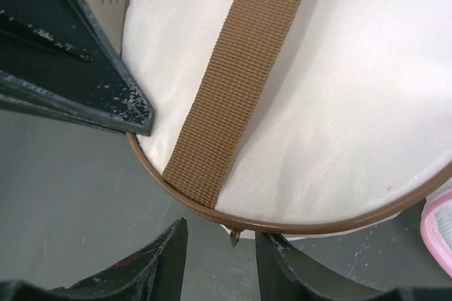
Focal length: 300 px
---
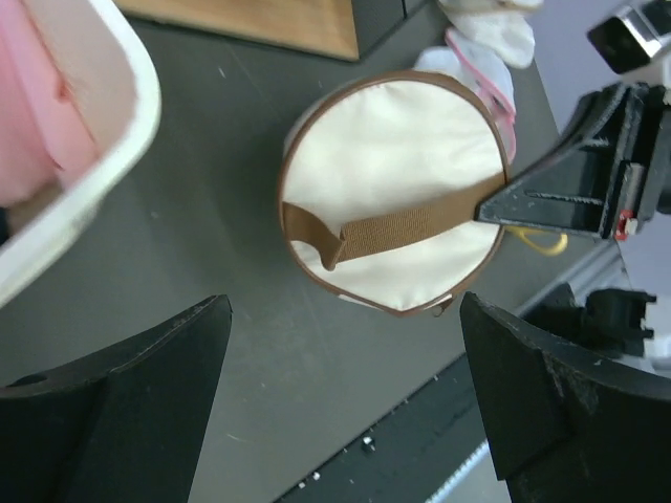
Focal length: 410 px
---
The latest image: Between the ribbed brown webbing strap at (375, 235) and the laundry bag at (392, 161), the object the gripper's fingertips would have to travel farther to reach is the laundry bag.
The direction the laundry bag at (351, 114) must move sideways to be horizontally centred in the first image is left.
